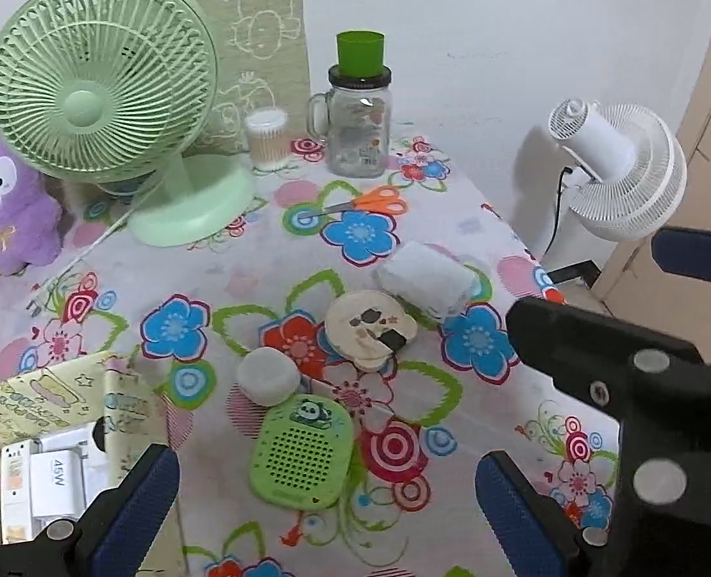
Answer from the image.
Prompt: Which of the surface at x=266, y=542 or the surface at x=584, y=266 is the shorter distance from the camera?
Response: The surface at x=266, y=542

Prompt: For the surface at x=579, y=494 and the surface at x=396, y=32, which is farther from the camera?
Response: The surface at x=396, y=32

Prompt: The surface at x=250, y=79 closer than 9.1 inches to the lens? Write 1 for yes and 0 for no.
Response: 0

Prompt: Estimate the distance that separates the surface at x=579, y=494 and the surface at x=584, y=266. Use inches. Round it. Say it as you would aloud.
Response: Fifty-two inches

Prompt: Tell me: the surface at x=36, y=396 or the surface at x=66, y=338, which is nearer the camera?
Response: The surface at x=36, y=396

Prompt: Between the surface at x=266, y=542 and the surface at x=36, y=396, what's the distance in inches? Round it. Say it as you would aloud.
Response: Eight inches

